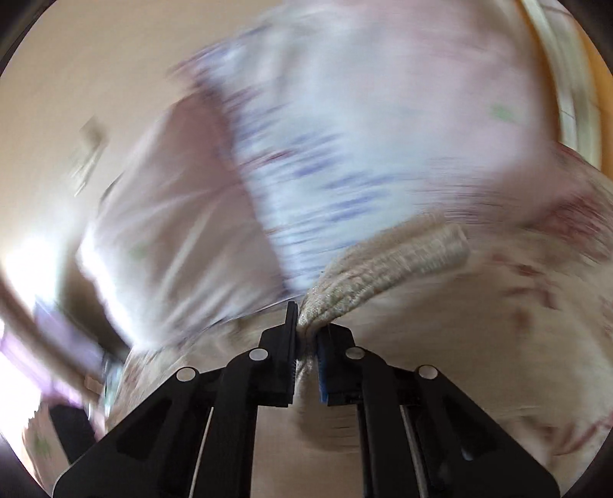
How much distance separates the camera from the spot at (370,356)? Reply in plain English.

Approximately 2.9 inches.

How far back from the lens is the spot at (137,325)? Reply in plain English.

Approximately 14.3 inches.

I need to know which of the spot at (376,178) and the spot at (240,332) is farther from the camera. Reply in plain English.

It would be the spot at (240,332).

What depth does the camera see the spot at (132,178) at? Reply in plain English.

Its depth is about 10.4 inches.

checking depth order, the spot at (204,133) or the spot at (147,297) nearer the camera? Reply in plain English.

The spot at (204,133), I think.

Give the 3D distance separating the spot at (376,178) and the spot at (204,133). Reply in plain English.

Roughly 8.9 inches in a straight line.

